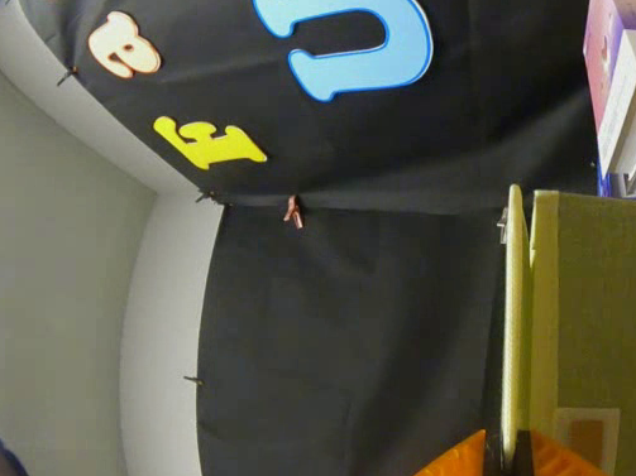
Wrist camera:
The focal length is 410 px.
Question: Determine whether the spot at (x=353, y=249) is located at a distance greater than 200 centimetres from the camera.
[a] Yes
[b] No
Answer: b

Question: I'd like the distance from the camera to the spot at (x=569, y=292).
[a] 24.1 centimetres
[b] 13.6 centimetres
[c] 42.4 centimetres
Answer: b

Question: In terms of distance to the camera, which is greater: the spot at (x=400, y=10) or the spot at (x=287, y=394)?
[a] the spot at (x=400, y=10)
[b] the spot at (x=287, y=394)
Answer: b

Question: Can you tell how far the spot at (x=415, y=47) is from the camera?
[a] 33.3 centimetres
[b] 66.9 centimetres
[c] 47.2 centimetres
Answer: b

Question: depth of the spot at (x=385, y=350)
[a] 213.7 centimetres
[b] 109.5 centimetres
[c] 56.1 centimetres
Answer: b

Question: Distance of the spot at (x=358, y=126) from camera < 50 centimetres?
[a] No
[b] Yes
Answer: a

